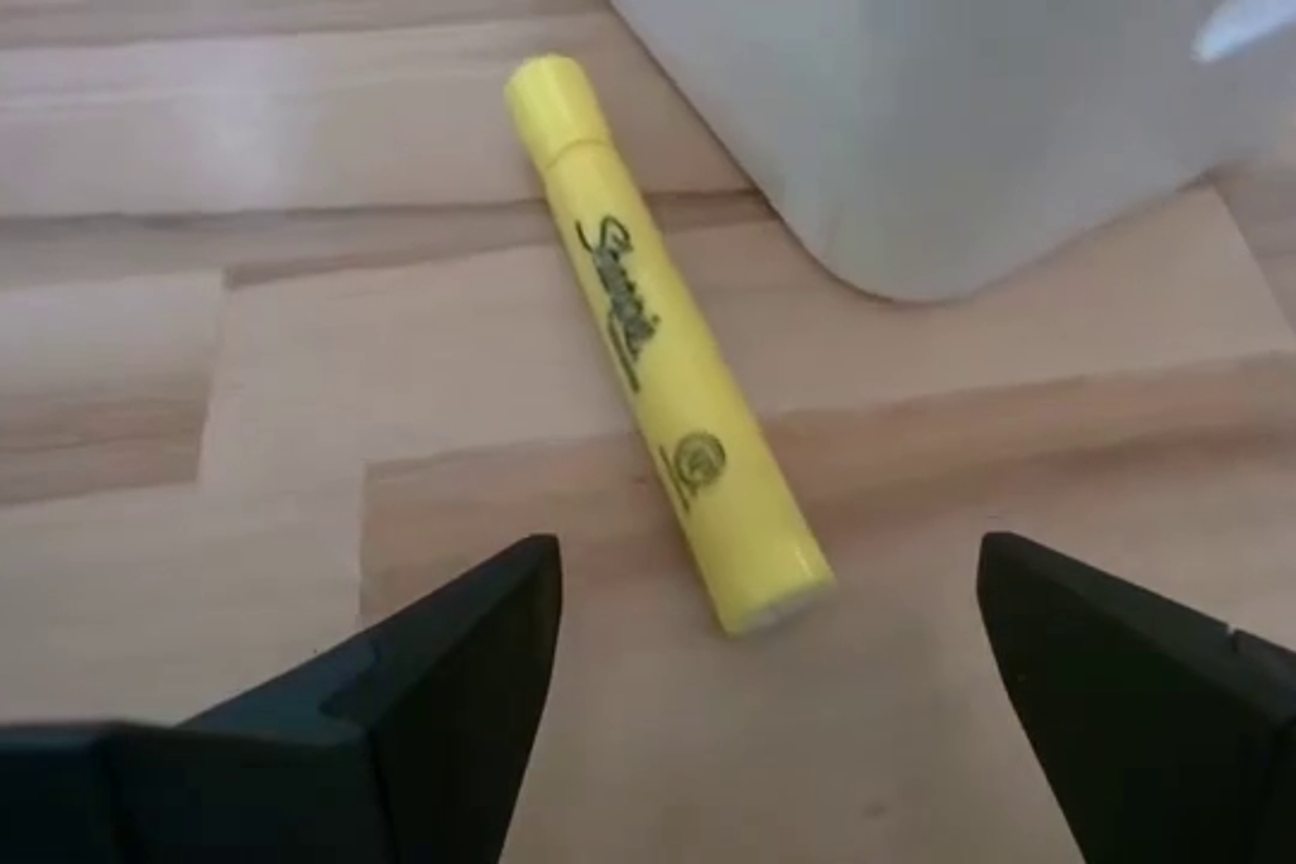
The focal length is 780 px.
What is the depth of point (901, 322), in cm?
14.6
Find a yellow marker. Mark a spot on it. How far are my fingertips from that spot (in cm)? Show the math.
Where the fingertips would meet: at (779, 575), depth ≈ 11.0 cm
Yellow marker: at (757, 550), depth ≈ 11.3 cm
Forward = object depth - fingertip depth = 11.3 - 11.0 = 0.3 cm
Right of the fingertips ≈ -0.3 cm
Down from the fingertips ≈ -0.3 cm
Straight-line distance = √(forward² + right² + down²) = √(0.3² + (-0.3)² + (-0.3)²) = 0.5 cm
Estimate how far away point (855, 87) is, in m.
0.11
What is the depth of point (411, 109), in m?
0.17
